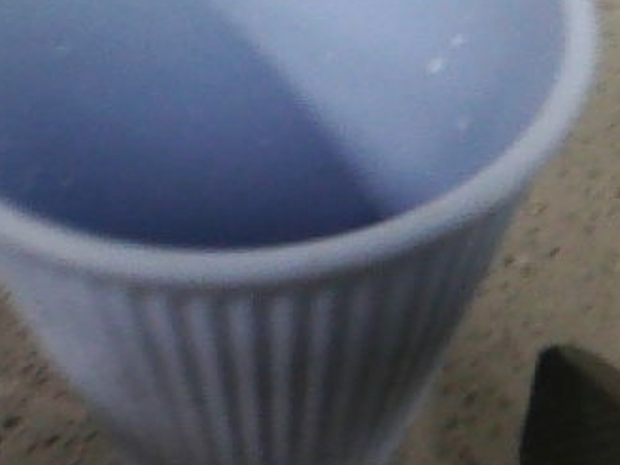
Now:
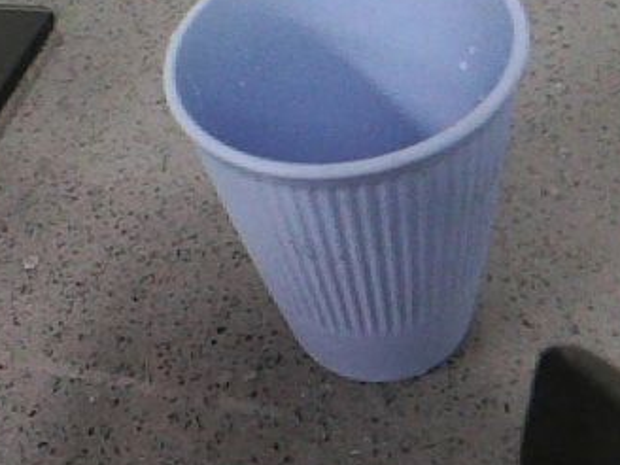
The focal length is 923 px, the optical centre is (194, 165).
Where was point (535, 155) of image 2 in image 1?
hidden
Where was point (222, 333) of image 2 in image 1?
[12, 428]
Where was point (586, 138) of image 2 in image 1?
[567, 186]
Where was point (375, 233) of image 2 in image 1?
[260, 375]
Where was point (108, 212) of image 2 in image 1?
out of view
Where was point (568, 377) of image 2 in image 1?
on the gripper
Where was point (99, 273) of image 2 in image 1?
out of view
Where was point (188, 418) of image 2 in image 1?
out of view
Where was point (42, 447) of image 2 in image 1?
out of view
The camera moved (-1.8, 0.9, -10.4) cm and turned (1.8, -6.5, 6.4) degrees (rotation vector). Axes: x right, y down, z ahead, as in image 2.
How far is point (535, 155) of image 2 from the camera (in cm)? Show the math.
Match in image 1: hidden, so can't triangulate
Depth ≈ 31.4 cm
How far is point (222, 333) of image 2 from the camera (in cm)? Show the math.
Match in image 1: (12, 428)
Lens distortion: small
Without the rotation = (12, 428) rotated by (-1.8, 6.5, -6.4) degrees = (149, 469)
Disparity in y = 469 - 333 = 136 px
Pixels from centre = 469 - 165 = 304 px
Depth = (focal length * move down - pixels from centre * move ahead) / disparity = (923 * 0.9 - 304 * (-10.4)) / 136 = (830.7 - (-3161.6)) / 136 = 3992.3 / 136 = 29.4 cm
